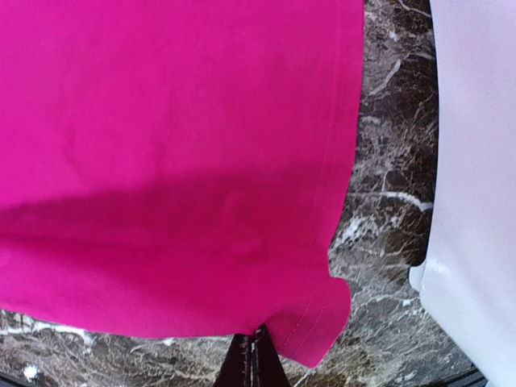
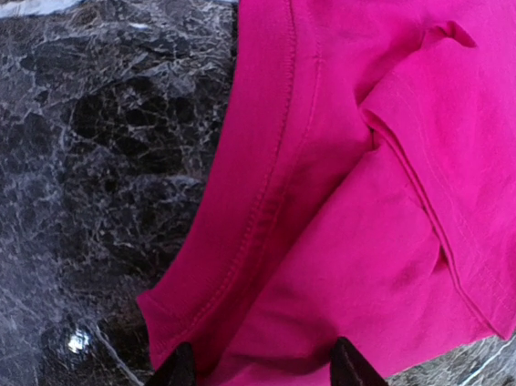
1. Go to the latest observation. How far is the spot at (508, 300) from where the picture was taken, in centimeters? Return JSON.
{"value_cm": 14.7}
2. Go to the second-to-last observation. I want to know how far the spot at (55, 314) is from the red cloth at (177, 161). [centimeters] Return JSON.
{"value_cm": 15.8}
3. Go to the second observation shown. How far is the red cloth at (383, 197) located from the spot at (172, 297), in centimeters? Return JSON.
{"value_cm": 7.8}
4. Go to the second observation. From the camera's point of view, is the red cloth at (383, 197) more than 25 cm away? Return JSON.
{"value": false}
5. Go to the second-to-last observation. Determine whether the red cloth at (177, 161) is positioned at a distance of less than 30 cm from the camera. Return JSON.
{"value": true}
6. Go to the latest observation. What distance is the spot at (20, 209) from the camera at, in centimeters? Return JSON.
{"value_cm": 7.9}
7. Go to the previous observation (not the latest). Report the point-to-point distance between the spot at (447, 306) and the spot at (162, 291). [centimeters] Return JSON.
{"value_cm": 18.6}
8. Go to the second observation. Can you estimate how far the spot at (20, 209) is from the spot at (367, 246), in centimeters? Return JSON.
{"value_cm": 11.7}
